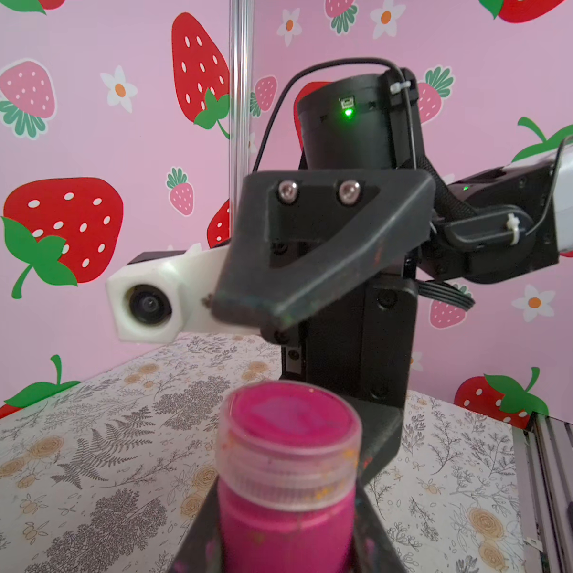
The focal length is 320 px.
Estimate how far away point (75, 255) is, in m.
0.561
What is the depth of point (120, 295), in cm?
13.6
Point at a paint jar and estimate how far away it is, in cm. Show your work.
Location: (262, 524)
Opposite edges: (219, 476), (355, 476)
Size in pixels = 355 - 219 = 136 px
Actual size: about 3.0 cm
Depth = focal length * actual size / size in pixels = 320 * 3.0 / 136 = 7.1 cm
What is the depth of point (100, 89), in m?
0.538
